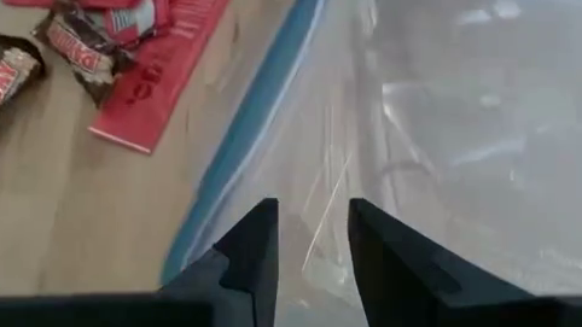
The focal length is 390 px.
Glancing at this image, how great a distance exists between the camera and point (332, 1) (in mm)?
230

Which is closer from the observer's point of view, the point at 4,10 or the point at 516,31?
the point at 516,31

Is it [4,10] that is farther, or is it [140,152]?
[4,10]

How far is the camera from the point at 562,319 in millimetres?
36

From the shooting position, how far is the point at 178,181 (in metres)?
0.22

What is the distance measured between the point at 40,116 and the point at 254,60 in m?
0.15

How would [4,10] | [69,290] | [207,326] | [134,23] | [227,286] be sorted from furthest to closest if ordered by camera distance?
1. [4,10]
2. [134,23]
3. [69,290]
4. [227,286]
5. [207,326]

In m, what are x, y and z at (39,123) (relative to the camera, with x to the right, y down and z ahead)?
(-0.168, -0.027, 0.255)

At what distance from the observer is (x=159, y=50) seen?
9.73 inches

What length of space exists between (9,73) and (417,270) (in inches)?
11.55

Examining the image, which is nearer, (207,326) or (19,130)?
(207,326)

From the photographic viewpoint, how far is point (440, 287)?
2.42 inches

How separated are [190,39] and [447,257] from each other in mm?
219

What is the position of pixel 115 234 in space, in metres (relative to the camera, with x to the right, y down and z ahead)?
(-0.097, 0.039, 0.215)

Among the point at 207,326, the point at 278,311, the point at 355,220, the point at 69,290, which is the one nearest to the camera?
the point at 207,326

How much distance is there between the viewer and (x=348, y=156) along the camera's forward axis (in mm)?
197

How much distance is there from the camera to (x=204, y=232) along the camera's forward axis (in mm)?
203

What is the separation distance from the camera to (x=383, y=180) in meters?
0.19

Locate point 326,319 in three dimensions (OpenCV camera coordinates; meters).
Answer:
(0.016, 0.068, 0.173)

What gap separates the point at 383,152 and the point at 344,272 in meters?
0.06

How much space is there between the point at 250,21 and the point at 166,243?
0.464 feet

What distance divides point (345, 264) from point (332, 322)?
0.083ft

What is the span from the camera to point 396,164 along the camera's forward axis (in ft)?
0.62
